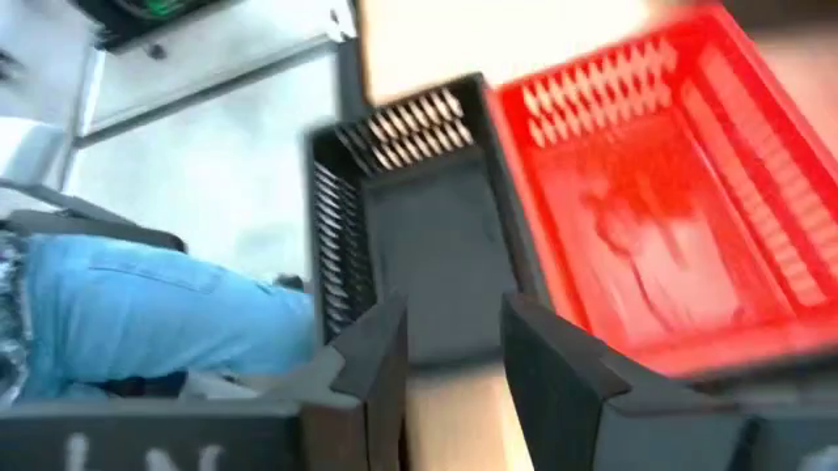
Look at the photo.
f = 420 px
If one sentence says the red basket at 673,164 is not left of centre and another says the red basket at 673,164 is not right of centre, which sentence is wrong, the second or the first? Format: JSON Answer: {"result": "the second"}
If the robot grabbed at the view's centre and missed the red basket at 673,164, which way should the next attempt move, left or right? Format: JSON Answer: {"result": "right"}
